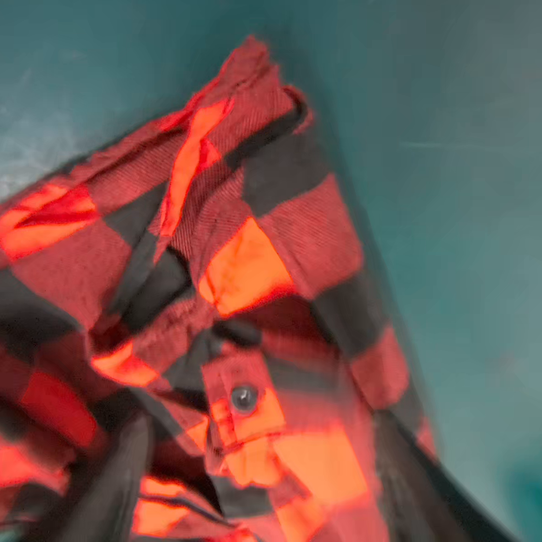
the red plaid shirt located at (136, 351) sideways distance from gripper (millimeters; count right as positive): -48
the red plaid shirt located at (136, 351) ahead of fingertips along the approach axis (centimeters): 3.4
